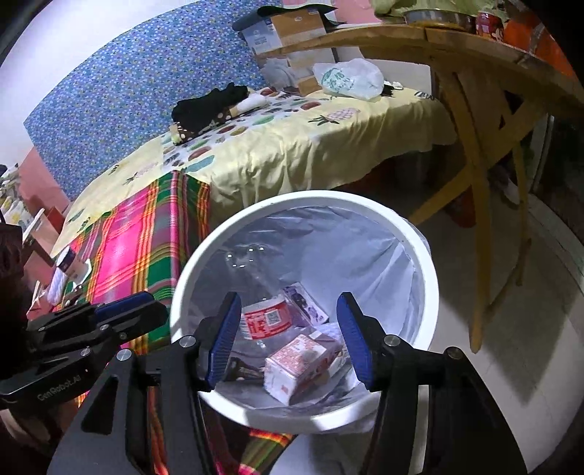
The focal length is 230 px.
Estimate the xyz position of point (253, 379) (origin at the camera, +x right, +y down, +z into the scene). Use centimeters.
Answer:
(-3.2, 13.4, 19.1)

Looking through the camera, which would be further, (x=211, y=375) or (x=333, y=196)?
(x=333, y=196)

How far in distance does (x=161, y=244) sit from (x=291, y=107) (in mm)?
837

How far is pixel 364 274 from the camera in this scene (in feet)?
0.81

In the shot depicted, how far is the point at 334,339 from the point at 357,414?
0.11m

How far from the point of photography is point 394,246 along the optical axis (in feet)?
0.66

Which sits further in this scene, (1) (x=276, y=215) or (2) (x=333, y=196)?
(1) (x=276, y=215)

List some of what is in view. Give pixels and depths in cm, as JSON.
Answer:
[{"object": "bin", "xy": [419, 255], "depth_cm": 16.3}]

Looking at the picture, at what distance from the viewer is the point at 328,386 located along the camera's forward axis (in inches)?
8.03

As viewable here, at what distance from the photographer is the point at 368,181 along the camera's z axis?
908 millimetres

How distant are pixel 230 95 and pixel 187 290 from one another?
3.462ft

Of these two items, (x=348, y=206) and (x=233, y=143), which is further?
(x=233, y=143)

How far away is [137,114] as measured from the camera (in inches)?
39.09

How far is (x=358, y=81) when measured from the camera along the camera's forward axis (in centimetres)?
70.8

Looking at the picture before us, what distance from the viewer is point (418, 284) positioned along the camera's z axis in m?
0.16

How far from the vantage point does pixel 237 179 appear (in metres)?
0.56

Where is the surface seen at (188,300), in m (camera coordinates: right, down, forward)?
(-0.097, 0.058, 0.204)

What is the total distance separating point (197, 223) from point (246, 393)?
304 mm
